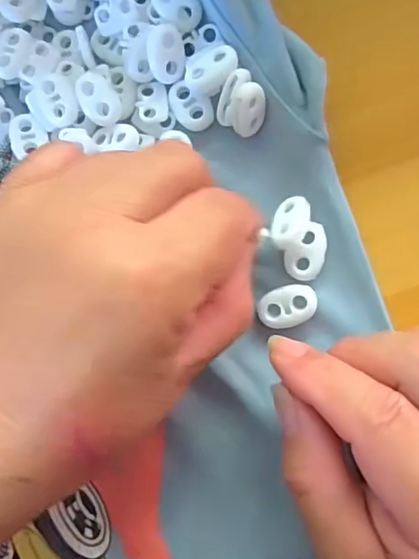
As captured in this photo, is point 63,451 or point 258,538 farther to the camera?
point 258,538

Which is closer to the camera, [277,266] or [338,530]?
[338,530]

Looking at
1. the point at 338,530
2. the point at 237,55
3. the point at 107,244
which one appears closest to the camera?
the point at 107,244

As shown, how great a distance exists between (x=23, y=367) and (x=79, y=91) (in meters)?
0.123

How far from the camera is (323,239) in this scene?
0.200m

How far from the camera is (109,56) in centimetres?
21.5

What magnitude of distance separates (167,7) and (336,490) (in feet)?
0.611

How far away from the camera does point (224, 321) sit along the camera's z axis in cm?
16.6

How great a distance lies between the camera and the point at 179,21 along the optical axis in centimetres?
20.8

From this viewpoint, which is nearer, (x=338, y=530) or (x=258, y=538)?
(x=338, y=530)

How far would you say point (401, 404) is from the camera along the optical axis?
0.493 feet

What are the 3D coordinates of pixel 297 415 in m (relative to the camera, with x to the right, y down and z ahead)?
(0.028, 0.043, 0.170)

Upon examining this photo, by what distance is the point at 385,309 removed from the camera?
0.199 m

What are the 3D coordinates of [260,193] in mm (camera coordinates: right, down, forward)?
(20, -35, 210)

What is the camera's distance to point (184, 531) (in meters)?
0.207

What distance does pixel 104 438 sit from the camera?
14.0 cm

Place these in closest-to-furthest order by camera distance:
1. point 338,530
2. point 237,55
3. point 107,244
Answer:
1. point 107,244
2. point 338,530
3. point 237,55

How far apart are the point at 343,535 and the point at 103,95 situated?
0.177 m

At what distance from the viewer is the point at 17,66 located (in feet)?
0.693

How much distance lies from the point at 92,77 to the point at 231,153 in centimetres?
6.4

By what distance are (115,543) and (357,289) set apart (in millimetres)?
138

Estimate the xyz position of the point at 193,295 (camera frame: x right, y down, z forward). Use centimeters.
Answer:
(-0.4, 0.4, 14.0)

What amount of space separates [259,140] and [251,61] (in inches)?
1.18
